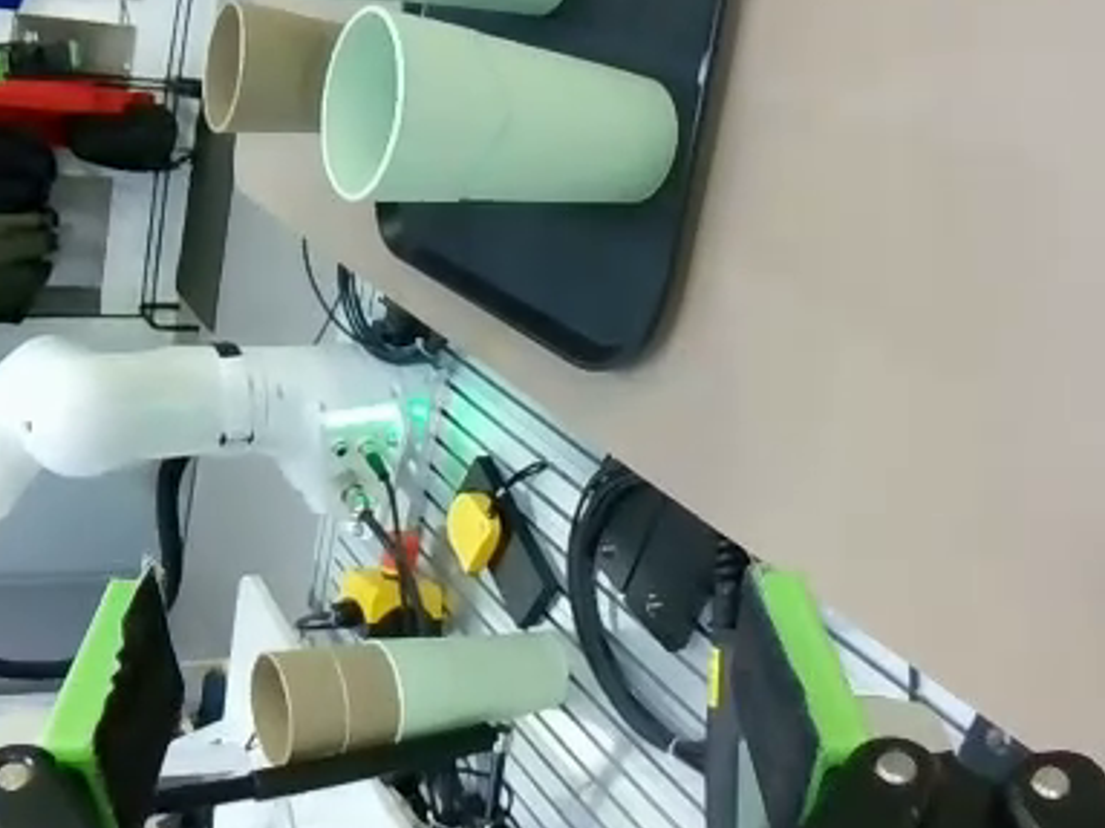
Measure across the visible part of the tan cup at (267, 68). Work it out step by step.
Real size ≈ 7.9 cm
Edges: (255, 130), (279, 8)
Size in pixels = √((279 − 255)² + (130 − 8)²) = 124 px
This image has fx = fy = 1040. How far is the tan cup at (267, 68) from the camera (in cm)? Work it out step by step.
Distance from the camera = focal length × real size ÷ size in pixels = 1040 × 7.9 ÷ 124 = 66.3 cm
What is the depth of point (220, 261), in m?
4.022
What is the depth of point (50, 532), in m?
4.132
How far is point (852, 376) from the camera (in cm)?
40.8
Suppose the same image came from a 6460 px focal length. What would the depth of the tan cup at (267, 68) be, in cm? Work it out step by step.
Distance from the camera = focal length × real size ÷ size in pixels = 6460 × 7.9 ÷ 124 = 411.6 cm
